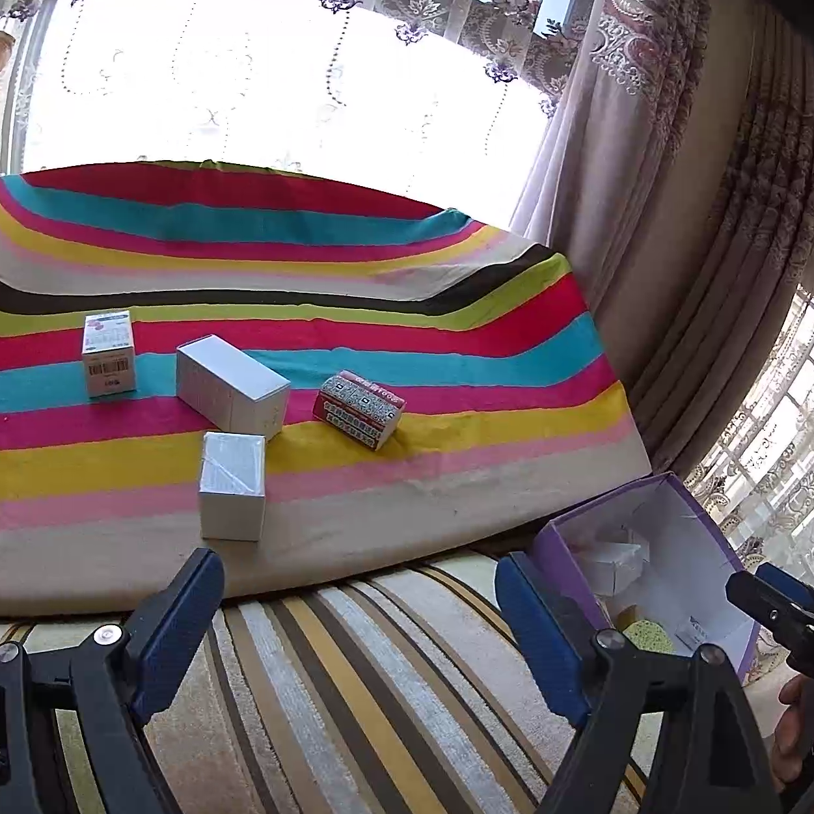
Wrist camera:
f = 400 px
- To get the small barcode box at pixel (106,333) onto the striped cloth at pixel (81,506), is the required image direction down or up?
= down
- Taking the small barcode box at pixel (106,333) as the reference point, is the green sponge to the right or to the left in the picture?
= right
- in the frame, does the striped cloth at pixel (81,506) sit left or right of the plain white box at pixel (240,395)?
= left
- Is the plain white box at pixel (240,395) narrow enough for the jaws at an opening of 9 cm? Return a boolean.
= true
- Image-space vertical direction needed to move the plain white box at pixel (240,395) onto the green sponge: up or down?
= down
